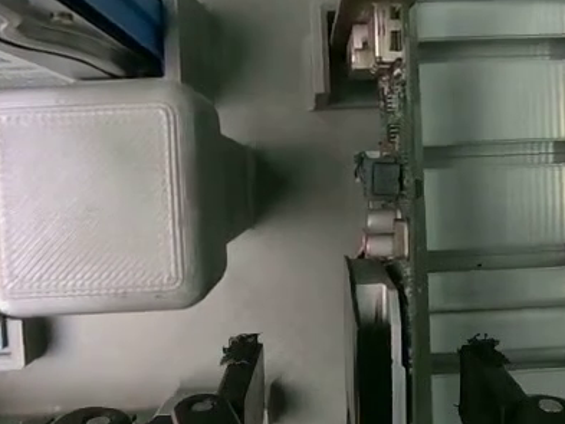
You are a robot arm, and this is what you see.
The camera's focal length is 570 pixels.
how far away is the surface at (x=557, y=321) from the surface at (x=548, y=232)
Measure in millimeters.
approx. 35 mm
the camera and the surface at (x=269, y=33) less than 300 mm apart? Write 1 for yes and 0 for no.
1
Using depth, how far is the surface at (x=137, y=355) from the surface at (x=269, y=33)? Measure in millimeters.
approx. 128 mm
what depth is the surface at (x=496, y=265) at
Measure in millimeters.
approx. 210 mm
From the surface at (x=348, y=122), how far is the surface at (x=217, y=273)? Measure in millimeters.
approx. 139 mm
In this picture, how far from the camera is the surface at (x=348, y=122)? Measure in millimeters.
approx. 207 mm
farther from camera: the surface at (x=137, y=355) or the surface at (x=217, y=273)?
the surface at (x=137, y=355)
does the camera sit more than 80 mm from the surface at (x=557, y=321)
Write 1 for yes and 0 for no.
1
